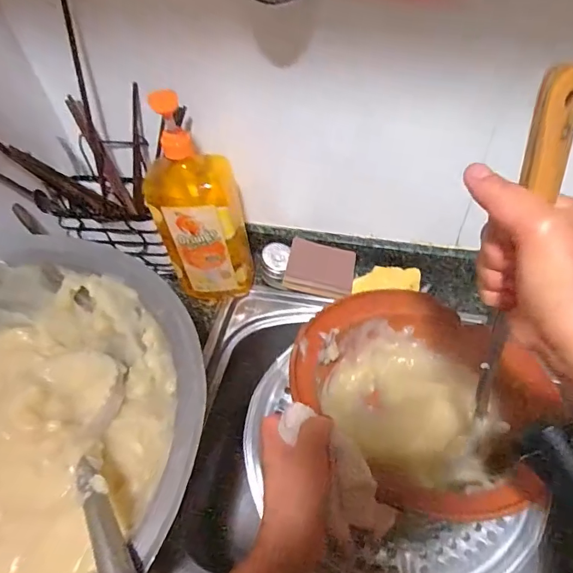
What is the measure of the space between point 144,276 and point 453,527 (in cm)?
40.7

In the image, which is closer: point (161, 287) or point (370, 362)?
point (161, 287)

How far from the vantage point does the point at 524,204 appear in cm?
22.6

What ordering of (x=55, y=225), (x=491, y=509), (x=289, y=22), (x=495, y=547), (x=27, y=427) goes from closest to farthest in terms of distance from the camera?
(x=491, y=509) → (x=495, y=547) → (x=27, y=427) → (x=289, y=22) → (x=55, y=225)

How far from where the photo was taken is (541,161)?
0.734 ft

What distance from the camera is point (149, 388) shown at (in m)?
0.46

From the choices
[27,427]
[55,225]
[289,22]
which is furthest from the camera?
[55,225]

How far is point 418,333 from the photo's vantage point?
0.51 m

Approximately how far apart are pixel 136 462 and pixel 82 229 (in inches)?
13.50

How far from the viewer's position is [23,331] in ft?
1.66

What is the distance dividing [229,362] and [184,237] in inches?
7.12

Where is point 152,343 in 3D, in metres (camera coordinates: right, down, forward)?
(-0.133, 0.059, 0.437)

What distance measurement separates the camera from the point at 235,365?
23.89 inches

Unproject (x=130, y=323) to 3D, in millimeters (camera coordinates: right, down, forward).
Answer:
(-164, 41, 464)

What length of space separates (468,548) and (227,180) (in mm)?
516

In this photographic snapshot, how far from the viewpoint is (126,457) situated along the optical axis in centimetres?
42.3

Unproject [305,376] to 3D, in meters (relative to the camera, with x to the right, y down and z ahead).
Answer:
(0.019, 0.089, 0.409)

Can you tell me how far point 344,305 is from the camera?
1.532ft

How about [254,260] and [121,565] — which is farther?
[254,260]

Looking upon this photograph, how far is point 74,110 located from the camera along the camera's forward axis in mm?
591

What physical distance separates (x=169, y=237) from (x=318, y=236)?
0.23 m

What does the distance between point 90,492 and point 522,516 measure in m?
0.41

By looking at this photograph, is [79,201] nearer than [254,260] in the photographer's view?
Yes
